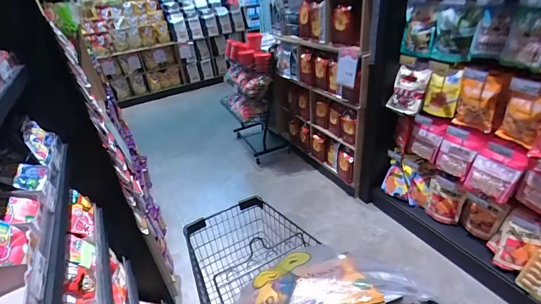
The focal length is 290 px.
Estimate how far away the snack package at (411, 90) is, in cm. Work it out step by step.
Endpoints: (428, 67), (410, 115)
Real span ≈ 28.0 cm
Apparent span = √((428 - 410)² + (115 - 67)²) = 51 px
Distance from the camera = focal length × real span / apparent span = 290 × 28.0 / 51 = 159.2 cm
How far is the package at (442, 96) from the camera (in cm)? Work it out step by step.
Endpoints: (459, 69), (448, 118)
Real span ≈ 25.5 cm
Apparent span = √((459 - 448)² + (118 - 69)²) = 50 px
Distance from the camera = focal length × real span / apparent span = 290 × 25.5 / 50 = 147.9 cm
